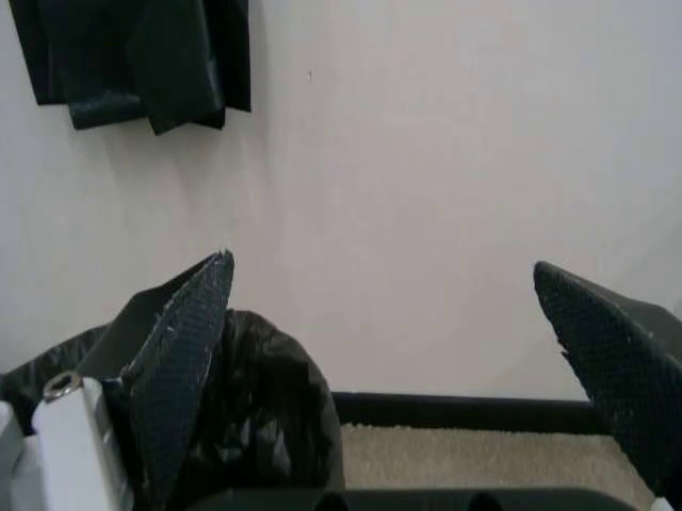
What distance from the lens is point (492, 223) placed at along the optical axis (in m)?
0.502

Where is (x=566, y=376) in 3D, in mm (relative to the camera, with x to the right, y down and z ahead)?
(402, 156, 594)

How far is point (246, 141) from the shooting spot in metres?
0.481

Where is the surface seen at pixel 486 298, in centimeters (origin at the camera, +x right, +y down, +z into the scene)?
(23.9, 4.9, 54.5)

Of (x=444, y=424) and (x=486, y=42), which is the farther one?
(x=444, y=424)

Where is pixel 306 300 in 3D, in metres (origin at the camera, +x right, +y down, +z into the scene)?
(-0.048, 0.052, 0.559)

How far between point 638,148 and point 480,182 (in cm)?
21.3

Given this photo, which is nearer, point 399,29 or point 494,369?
point 399,29

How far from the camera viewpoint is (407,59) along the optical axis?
43.3 centimetres

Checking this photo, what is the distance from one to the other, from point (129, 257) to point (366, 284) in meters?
0.373

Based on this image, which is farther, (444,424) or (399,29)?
(444,424)

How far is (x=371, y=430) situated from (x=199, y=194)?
41.8cm

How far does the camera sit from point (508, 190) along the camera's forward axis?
0.485 m

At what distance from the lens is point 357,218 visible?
50.6 cm

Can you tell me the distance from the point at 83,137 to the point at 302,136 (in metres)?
0.310

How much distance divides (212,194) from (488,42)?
40.2 cm

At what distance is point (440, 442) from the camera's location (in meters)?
0.609

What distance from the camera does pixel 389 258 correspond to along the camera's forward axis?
0.525 m

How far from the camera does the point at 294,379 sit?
1.020ft

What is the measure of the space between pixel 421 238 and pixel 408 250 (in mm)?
23

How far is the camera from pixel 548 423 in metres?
0.621
